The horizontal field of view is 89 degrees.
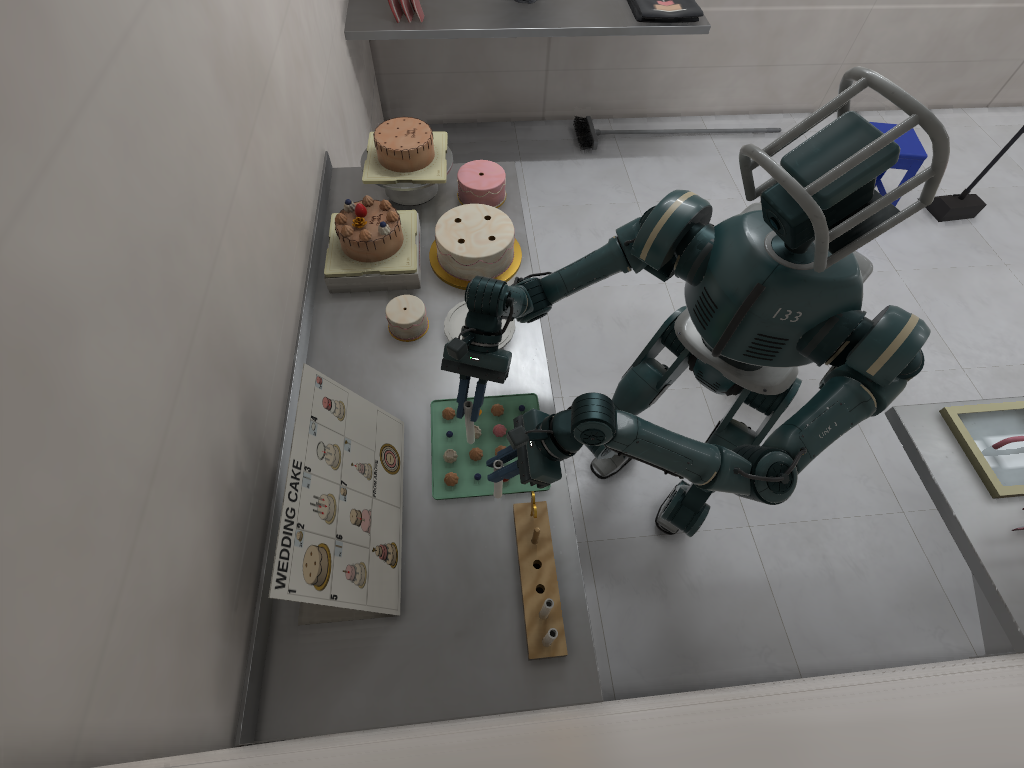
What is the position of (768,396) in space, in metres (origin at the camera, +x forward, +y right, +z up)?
(1.253, 0.621, -0.030)

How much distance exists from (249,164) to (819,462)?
7.009 feet

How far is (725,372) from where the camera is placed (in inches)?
48.53

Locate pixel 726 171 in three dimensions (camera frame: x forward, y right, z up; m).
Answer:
(3.011, 1.248, 1.236)

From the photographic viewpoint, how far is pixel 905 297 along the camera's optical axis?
8.258 ft

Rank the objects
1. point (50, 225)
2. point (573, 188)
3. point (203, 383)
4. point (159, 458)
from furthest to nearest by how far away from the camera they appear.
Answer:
point (573, 188) → point (203, 383) → point (159, 458) → point (50, 225)

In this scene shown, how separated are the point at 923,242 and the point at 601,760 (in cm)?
351.4

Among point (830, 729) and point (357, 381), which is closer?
point (830, 729)

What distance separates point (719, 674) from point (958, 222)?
2.80 m

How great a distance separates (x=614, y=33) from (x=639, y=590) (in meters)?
2.24

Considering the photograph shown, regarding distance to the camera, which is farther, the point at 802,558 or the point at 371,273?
the point at 802,558

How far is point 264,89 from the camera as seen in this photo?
1173 millimetres

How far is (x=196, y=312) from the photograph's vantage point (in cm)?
81.2

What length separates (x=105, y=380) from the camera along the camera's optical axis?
1.969 feet

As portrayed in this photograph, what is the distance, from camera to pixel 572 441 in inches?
29.32

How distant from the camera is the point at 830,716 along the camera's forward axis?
0.11 meters

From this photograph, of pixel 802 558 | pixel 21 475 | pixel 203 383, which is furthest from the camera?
pixel 802 558

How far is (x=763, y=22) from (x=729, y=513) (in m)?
2.74

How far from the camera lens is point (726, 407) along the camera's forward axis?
7.068 feet

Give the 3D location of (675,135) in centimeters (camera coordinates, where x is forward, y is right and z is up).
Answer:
(319.0, 100.8, 153.2)

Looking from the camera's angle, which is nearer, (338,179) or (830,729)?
(830,729)

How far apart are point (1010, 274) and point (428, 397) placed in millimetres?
3108

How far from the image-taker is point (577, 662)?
0.96 meters
